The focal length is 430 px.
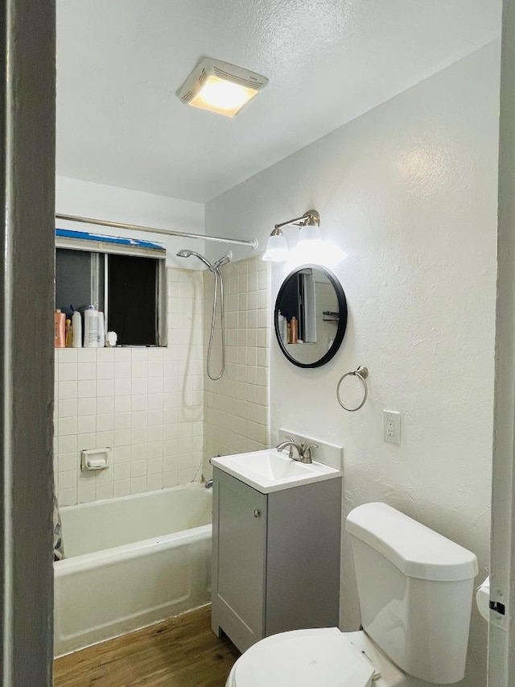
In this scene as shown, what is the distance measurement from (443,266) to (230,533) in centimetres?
150

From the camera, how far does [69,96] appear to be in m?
1.78

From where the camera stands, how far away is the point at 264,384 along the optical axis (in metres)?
2.54

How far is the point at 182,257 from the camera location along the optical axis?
3.17m

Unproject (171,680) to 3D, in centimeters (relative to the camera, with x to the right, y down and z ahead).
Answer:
(-38, 147, 190)

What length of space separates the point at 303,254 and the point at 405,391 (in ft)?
2.93

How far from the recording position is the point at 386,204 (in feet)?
5.91

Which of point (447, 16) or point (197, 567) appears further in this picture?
point (197, 567)

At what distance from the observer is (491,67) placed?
1431 mm

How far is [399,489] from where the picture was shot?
1.74 m

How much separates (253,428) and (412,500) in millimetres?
1144

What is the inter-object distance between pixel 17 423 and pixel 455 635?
1489mm

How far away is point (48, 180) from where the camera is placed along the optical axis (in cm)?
40

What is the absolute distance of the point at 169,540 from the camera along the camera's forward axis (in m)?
2.34

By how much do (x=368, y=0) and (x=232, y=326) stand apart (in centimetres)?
190

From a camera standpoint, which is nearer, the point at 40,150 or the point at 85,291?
the point at 40,150

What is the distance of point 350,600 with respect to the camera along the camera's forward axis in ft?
6.48

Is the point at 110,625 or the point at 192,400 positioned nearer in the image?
the point at 110,625

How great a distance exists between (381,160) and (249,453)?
1.54 meters

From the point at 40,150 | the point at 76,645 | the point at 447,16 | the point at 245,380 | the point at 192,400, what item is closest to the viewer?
the point at 40,150

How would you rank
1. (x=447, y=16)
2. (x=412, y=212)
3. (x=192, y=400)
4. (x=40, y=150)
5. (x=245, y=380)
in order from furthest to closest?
1. (x=192, y=400)
2. (x=245, y=380)
3. (x=412, y=212)
4. (x=447, y=16)
5. (x=40, y=150)

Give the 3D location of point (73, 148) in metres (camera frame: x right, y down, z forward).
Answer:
(-0.97, -1.03, 2.29)

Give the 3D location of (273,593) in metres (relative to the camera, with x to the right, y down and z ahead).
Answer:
(0.07, 1.05, 1.81)
